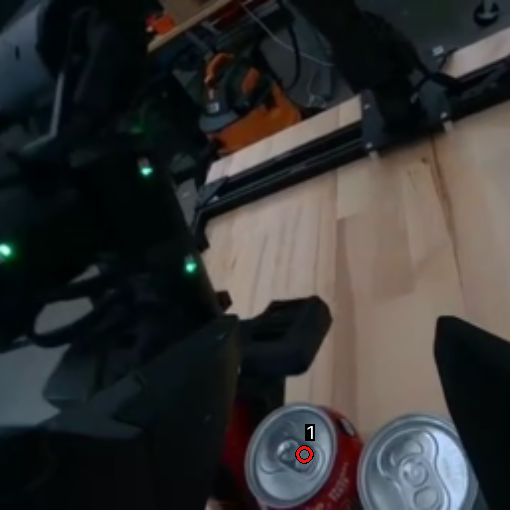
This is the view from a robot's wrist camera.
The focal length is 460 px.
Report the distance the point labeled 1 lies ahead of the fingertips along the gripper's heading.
About 88 mm.

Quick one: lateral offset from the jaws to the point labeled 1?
Left: 8 mm.

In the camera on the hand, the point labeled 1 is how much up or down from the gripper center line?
Down: 117 mm.

